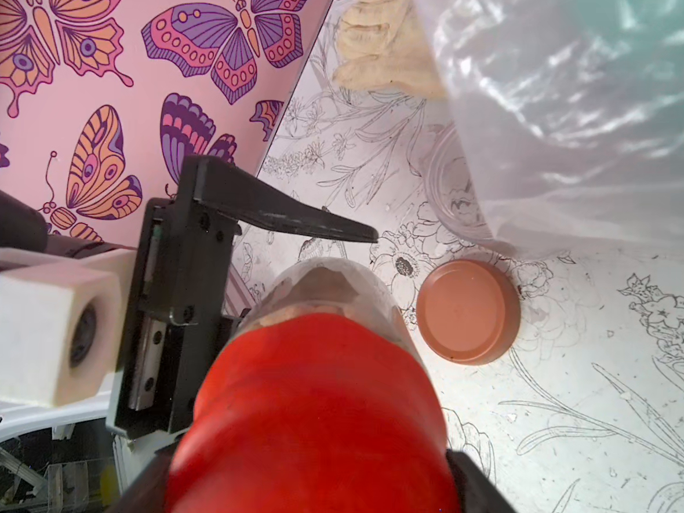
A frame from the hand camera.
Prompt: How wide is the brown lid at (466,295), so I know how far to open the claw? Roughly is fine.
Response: About 3 inches.

